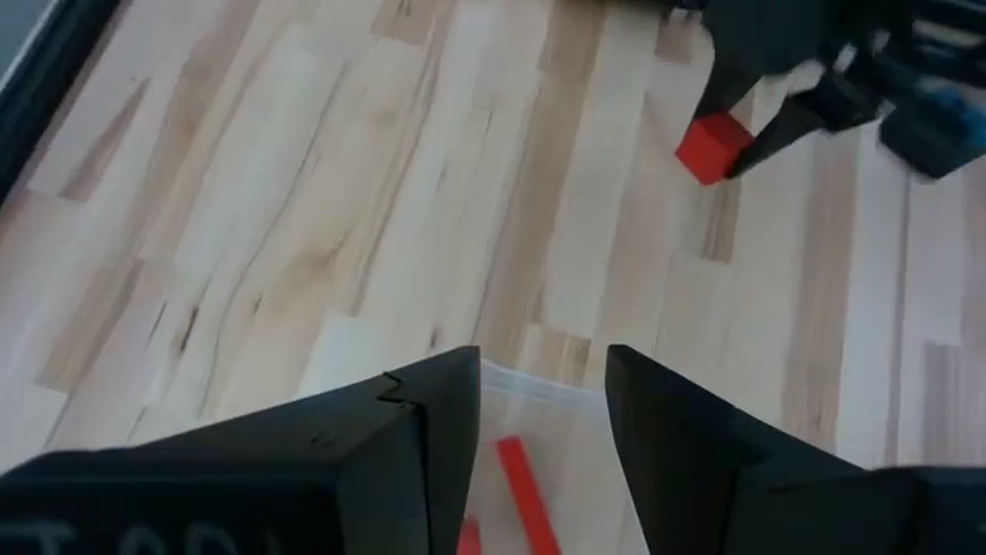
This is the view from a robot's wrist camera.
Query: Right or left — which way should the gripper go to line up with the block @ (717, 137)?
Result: right
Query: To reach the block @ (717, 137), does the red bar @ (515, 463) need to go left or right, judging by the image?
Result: right
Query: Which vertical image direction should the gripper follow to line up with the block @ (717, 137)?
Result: up
